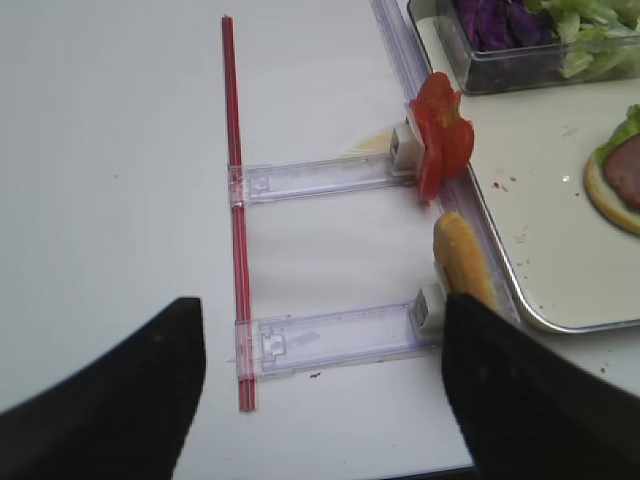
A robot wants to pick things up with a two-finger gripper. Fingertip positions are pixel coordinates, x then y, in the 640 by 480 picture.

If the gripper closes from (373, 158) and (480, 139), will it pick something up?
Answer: Yes

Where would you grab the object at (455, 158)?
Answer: [[378, 133], [482, 156]]

